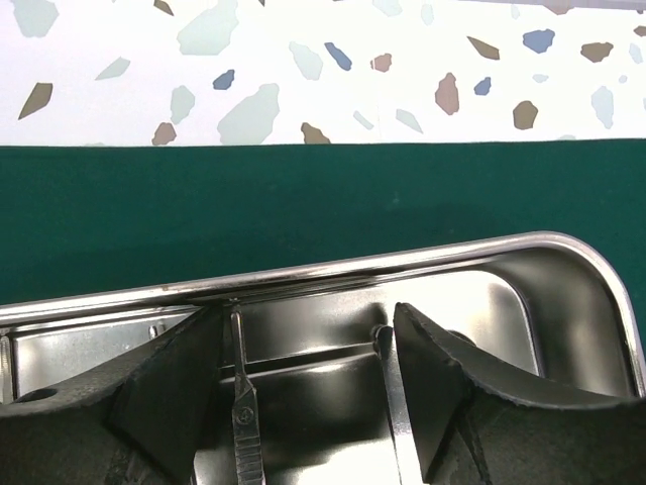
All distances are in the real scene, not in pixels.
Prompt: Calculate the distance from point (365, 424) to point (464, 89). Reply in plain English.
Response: About 6.1 inches apart.

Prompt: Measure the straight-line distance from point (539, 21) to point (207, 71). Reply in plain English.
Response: 6.6 inches or so.

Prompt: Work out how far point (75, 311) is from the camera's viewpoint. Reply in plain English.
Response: Looks like 4.9 inches.

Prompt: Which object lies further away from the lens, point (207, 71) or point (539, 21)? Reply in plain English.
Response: It would be point (539, 21).

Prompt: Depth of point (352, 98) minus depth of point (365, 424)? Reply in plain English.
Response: Around 1.0 inches deeper.

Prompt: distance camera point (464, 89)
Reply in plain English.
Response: The depth is 7.3 inches.

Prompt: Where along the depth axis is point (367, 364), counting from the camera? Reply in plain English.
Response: Close to 6.1 inches.

